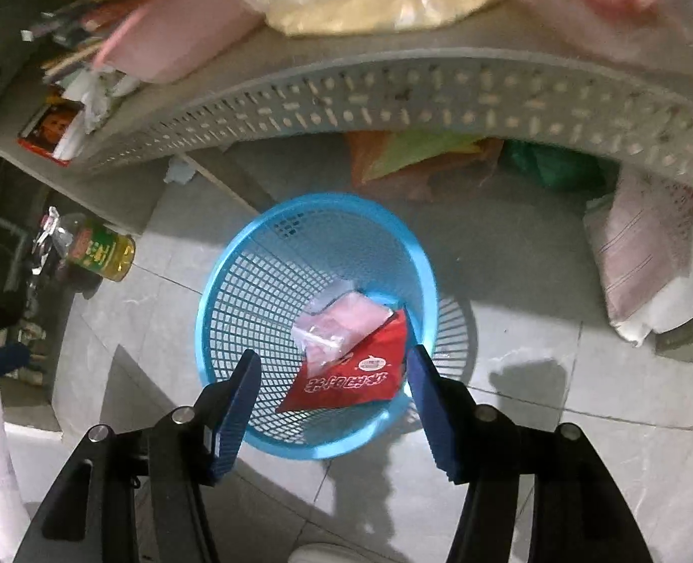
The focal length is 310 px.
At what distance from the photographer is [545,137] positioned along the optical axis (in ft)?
0.434

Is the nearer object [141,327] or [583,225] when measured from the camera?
[583,225]

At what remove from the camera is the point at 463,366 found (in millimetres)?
384

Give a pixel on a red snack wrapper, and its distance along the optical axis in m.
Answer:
(351,379), 0.321 m

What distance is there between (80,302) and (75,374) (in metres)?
0.321

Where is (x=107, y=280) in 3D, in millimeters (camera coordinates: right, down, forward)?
(-860, -2, 875)

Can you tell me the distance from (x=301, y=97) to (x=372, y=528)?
1.684 feet

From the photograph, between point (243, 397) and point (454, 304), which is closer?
point (243, 397)

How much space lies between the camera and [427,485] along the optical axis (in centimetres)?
34.3

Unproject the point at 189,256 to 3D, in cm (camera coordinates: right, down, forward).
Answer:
(-38.5, -6.0, 68.9)

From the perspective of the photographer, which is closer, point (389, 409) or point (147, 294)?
point (389, 409)

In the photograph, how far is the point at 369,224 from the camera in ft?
0.943

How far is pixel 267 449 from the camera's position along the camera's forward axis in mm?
221

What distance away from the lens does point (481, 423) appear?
0.072 meters

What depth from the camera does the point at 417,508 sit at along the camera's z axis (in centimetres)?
33.5

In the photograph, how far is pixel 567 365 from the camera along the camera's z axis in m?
0.324

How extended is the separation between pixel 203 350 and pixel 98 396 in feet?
2.687

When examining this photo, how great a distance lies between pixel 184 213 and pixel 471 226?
72.6 centimetres

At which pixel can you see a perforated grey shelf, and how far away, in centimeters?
(386, 98), 15.3 centimeters
